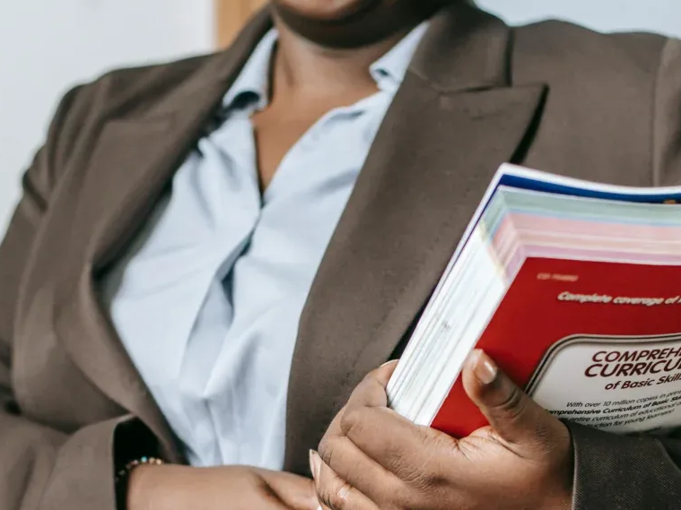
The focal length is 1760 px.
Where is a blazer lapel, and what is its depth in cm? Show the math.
Pixel: (408, 211)
Edge pixels: (286, 468), (495, 20)
Apparent size = √((495 - 286)² + (468 - 20)²) = 494 px
Real size ≈ 28.3 cm
Distance from the camera = focal length × real size / apparent size = 1760 × 28.3 / 494 = 100.8 cm
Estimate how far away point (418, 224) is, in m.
1.000
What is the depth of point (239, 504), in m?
0.939
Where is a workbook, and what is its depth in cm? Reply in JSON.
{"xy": [632, 292], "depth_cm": 78.3}
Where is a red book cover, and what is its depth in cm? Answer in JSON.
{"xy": [650, 336], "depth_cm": 81.8}
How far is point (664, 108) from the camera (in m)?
1.002
